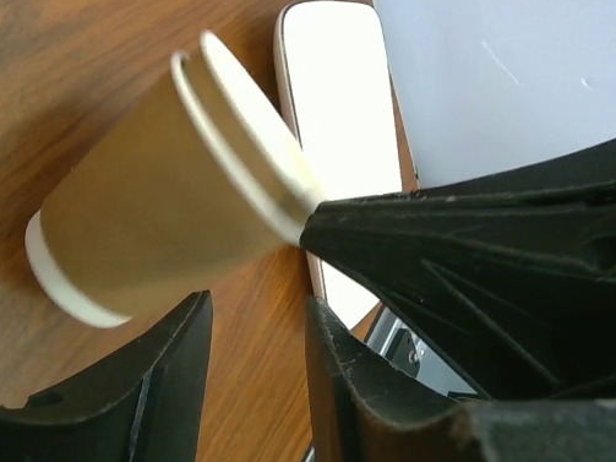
* **camera-to-point <300, 181> distance:** 15 centimetres
* **farther item, point <589, 132> vs point <71, 370>:** point <589, 132>
* **Distance (point <589, 132>, point <410, 65>):** 20 centimetres
* **point <549, 119> depth:** 52 centimetres
* **point <410, 65> distance from lens:** 55 centimetres
* **point-to-point distance point <334, 146>–point <300, 181>:** 22 centimetres
* **more distant of point <334, 146> / point <338, 458>:** point <334, 146>
* **point <338, 458> → point <549, 119> length:** 55 centimetres
